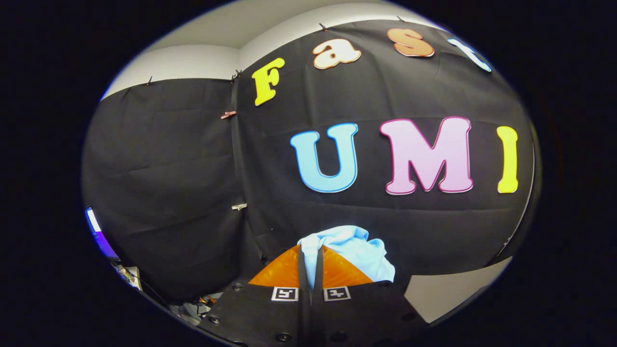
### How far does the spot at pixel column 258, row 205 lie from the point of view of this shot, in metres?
1.01 m

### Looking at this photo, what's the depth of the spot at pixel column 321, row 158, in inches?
27 in

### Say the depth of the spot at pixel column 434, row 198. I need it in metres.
0.46 m

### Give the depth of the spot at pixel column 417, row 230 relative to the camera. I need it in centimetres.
51 cm

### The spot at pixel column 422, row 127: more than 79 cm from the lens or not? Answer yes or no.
no

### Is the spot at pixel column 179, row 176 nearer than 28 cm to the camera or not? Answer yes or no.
no

